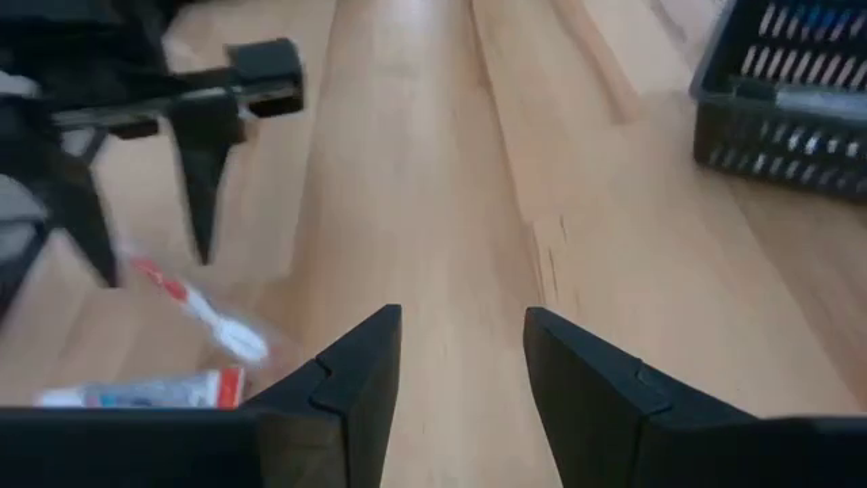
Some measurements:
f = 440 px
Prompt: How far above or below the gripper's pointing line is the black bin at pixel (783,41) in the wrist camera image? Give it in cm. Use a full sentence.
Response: Seen from the wrist camera, the black bin at pixel (783,41) sits off the gripper axis vertically, at 7.9 centimetres up.

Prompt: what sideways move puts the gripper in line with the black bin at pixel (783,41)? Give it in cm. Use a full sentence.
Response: The arm's lateral step to align the jaws with the black bin at pixel (783,41) is 19.8 centimetres right.

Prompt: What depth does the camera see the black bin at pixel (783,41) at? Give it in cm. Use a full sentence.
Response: Seen from the camera, the black bin at pixel (783,41) lies at a depth of 25.8 centimetres.

